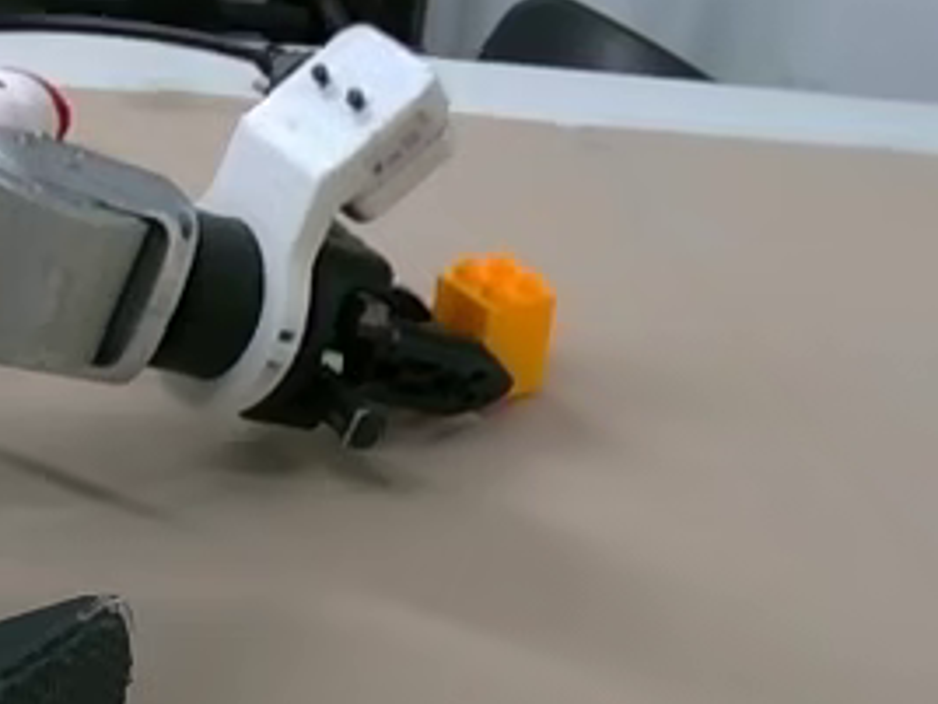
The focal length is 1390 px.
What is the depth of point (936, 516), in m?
0.469
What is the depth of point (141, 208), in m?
0.359
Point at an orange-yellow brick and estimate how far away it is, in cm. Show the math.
Position in the image: (498, 302)
Edge pixels: (454, 267), (548, 356)
Size in pixels = √((548 - 454)² + (356 - 267)²) = 129 px
Actual size ≈ 4.6 cm
Distance from the camera = focal length × actual size / size in pixels = 1390 × 4.6 / 129 = 49.6 cm
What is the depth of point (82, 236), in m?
0.348
